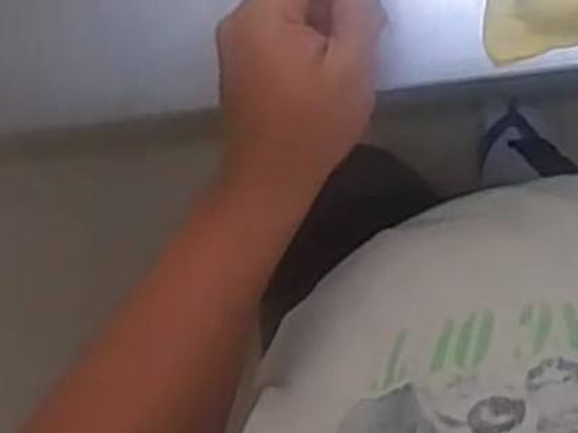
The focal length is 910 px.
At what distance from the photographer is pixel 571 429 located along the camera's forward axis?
30.9cm

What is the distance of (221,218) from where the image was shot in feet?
1.456

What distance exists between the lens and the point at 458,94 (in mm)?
1376

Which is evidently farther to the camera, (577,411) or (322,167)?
(322,167)

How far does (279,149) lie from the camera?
0.424 meters

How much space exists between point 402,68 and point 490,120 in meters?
0.906

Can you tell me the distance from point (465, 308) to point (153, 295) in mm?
151

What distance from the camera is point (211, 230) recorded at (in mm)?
445

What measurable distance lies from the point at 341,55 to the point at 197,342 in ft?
0.506

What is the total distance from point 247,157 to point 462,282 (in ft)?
0.376

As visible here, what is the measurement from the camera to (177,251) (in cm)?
44.9

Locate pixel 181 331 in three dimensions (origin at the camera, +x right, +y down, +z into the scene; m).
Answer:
(-0.051, 0.054, 0.451)

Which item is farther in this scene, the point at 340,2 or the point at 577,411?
the point at 340,2

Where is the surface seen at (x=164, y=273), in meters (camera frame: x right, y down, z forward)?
(-0.059, 0.027, 0.450)

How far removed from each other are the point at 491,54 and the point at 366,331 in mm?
172

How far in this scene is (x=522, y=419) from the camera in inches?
12.76

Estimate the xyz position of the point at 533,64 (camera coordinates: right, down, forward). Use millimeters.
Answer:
(133, -83, 486)

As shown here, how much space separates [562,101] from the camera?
52.17 inches

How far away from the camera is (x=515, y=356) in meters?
0.352

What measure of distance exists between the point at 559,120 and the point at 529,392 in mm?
1062
